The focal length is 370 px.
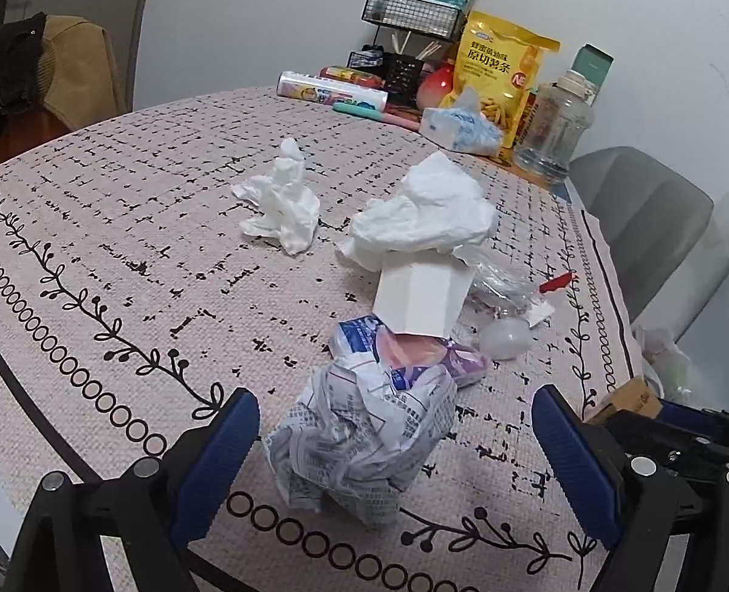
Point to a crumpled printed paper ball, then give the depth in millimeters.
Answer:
(363, 441), 101 millimeters

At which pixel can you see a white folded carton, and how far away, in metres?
(421, 298), 0.184 metres

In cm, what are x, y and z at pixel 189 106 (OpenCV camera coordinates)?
(-27.0, -28.3, 46.9)

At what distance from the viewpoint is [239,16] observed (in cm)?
104.0

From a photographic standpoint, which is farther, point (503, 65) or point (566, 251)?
point (503, 65)

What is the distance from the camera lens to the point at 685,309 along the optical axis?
959 millimetres

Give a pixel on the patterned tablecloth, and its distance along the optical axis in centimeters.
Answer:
[90,240], 20.7 centimeters

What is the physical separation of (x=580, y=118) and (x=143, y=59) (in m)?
1.809

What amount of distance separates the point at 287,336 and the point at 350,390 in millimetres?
100

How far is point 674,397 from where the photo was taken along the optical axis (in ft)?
2.449

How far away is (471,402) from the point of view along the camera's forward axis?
0.190 meters

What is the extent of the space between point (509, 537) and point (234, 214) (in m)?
0.274

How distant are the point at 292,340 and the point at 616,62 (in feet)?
3.657

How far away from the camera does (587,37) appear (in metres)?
0.708

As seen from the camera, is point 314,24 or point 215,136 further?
point 314,24

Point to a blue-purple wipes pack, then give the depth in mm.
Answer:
[418,356], 176 mm

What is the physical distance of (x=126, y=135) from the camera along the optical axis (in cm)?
34.8

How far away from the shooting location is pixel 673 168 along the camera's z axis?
776mm

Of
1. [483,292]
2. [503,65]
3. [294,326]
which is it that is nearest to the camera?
[294,326]

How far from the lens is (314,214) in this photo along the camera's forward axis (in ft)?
0.892

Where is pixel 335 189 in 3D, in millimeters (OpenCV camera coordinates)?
(-29, -102, 348)
